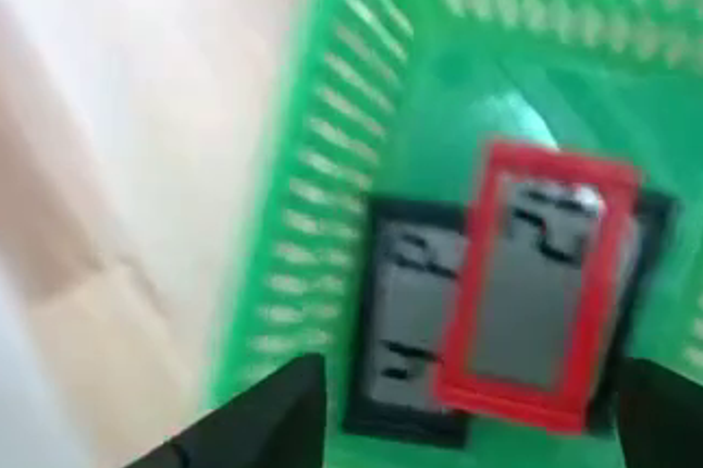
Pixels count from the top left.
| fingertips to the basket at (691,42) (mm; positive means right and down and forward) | 57, -46, 80 |
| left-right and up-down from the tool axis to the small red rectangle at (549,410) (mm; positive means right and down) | 22, 32 |
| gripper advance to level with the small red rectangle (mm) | 44 |
